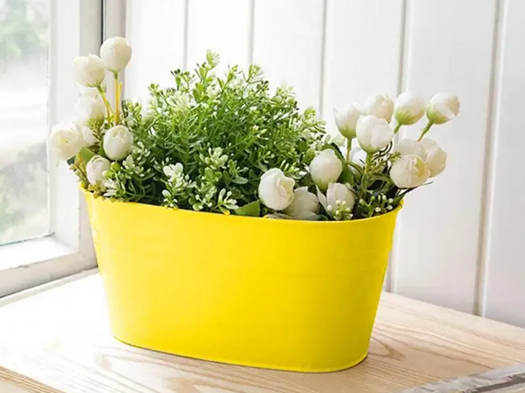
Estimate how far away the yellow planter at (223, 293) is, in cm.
85.4
